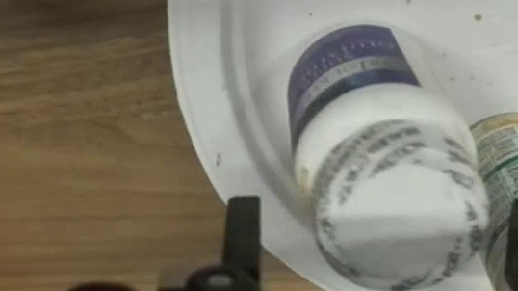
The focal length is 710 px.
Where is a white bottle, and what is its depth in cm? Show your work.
Pixel: (386, 163)
Edge pixels: (295, 177), (471, 136)
Apparent span = sqrt((471 - 295)^2 + (177 - 136)^2) = 181 px
Physical span ≈ 4.3 cm
Depth = focal length * physical span / apparent span = 710 * 4.3 / 181 = 16.9 cm
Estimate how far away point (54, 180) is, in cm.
25.5
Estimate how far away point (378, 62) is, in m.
0.194
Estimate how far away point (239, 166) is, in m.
0.227
